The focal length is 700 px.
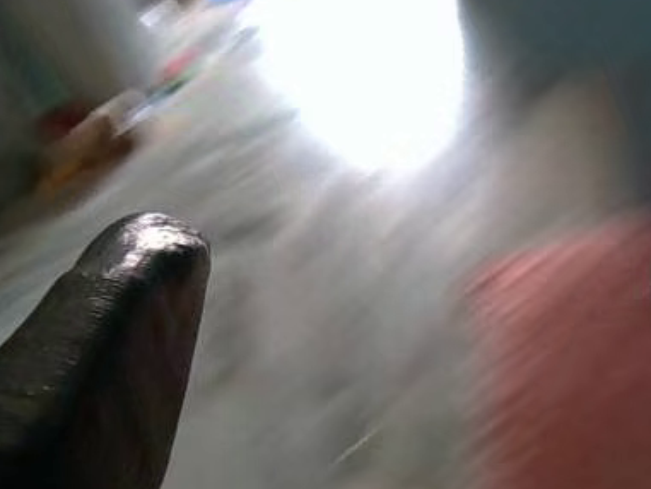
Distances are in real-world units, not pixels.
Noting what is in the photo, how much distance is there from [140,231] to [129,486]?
0.031 meters

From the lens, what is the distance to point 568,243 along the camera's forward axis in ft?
1.289

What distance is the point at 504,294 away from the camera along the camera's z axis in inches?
15.23

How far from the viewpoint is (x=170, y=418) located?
92mm

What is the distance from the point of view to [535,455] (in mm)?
312

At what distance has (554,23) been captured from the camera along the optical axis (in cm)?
36.1

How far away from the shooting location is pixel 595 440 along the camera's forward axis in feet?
0.996

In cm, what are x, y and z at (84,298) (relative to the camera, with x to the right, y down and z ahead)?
(-2.5, 0.6, 7.6)

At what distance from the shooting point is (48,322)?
0.073 meters

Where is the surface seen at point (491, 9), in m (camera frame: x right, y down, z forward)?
(0.090, -0.128, 0.366)

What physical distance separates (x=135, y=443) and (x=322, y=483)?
785 mm

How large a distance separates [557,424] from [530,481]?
0.093ft

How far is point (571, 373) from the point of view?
32.6cm

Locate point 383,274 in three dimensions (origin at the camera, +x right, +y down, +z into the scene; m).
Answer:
(0.086, 0.044, 1.004)

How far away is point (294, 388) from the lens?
917mm
